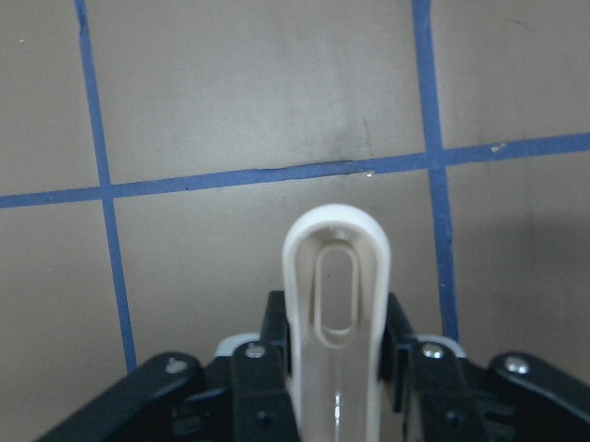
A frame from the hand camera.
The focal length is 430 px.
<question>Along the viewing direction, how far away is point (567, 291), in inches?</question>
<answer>I'd say 9.6in.</answer>
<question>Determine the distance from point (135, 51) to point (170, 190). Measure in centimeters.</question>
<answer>roughly 10.3cm</answer>
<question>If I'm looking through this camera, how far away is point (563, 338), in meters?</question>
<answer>0.247m.</answer>
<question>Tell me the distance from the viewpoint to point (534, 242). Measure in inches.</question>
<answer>9.8in or so.</answer>
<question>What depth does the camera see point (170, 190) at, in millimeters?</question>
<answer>312mm, roughly.</answer>
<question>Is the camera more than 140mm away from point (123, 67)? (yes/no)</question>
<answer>Yes</answer>
